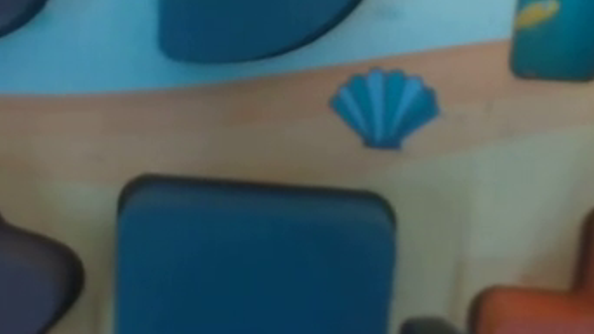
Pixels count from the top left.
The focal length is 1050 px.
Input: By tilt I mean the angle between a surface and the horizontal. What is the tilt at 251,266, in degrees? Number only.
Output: 6
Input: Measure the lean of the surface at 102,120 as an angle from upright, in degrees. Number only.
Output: 88
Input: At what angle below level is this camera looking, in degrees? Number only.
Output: 74
